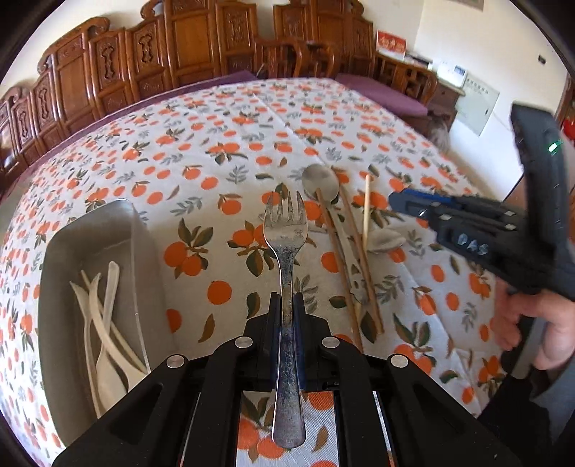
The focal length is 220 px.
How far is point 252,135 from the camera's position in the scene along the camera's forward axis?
30.7 cm

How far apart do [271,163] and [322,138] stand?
110mm

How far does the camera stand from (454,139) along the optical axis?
1.216 metres

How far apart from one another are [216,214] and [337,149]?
0.199m

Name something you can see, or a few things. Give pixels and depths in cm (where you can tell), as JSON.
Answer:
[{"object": "metal fork", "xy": [285, 230], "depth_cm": 13.9}, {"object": "grey metal tray", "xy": [54, 251]}]

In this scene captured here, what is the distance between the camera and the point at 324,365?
0.233 feet

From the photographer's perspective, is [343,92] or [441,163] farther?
[343,92]

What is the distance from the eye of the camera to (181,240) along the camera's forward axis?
0.197 m

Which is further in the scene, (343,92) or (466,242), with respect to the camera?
(343,92)

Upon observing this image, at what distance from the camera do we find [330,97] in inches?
17.37

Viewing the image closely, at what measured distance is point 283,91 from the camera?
44.2 centimetres

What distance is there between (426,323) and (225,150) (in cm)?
31.7

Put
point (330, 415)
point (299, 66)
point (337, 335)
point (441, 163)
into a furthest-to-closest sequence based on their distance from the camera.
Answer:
1. point (299, 66)
2. point (441, 163)
3. point (337, 335)
4. point (330, 415)

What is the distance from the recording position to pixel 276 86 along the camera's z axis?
1.553ft

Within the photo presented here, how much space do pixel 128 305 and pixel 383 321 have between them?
0.725 feet

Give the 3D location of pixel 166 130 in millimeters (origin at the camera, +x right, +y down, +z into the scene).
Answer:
(-221, -209, 323)

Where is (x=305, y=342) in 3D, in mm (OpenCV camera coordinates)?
(7, 39, 81)

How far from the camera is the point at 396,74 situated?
923 mm
